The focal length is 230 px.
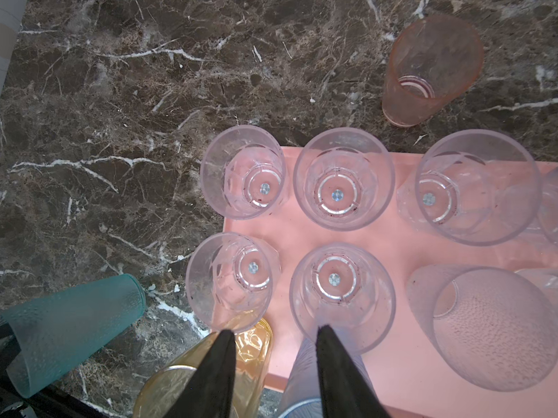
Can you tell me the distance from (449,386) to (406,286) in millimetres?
102

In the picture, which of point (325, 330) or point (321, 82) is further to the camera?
point (321, 82)

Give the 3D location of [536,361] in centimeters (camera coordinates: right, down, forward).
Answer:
(17.1, 9.5, 15.8)

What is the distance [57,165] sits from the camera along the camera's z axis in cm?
38.2

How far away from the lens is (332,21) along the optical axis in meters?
0.308

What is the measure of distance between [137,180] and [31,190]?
0.682ft

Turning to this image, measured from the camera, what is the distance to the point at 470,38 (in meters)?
0.203

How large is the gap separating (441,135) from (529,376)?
21.8 centimetres

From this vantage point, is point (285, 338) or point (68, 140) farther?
point (68, 140)

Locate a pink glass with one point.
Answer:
[431, 72]

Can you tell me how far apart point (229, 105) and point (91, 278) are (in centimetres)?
31.7

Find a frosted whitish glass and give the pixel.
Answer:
(485, 326)

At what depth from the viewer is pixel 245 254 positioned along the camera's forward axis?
0.301 meters

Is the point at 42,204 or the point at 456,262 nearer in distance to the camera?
the point at 456,262

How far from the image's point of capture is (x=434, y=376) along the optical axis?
25.2cm

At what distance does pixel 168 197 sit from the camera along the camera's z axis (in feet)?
1.103

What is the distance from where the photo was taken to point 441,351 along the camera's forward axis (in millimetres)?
170

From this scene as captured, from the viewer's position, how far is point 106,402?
1.086 feet

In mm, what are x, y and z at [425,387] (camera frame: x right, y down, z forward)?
(156, 178, 253)
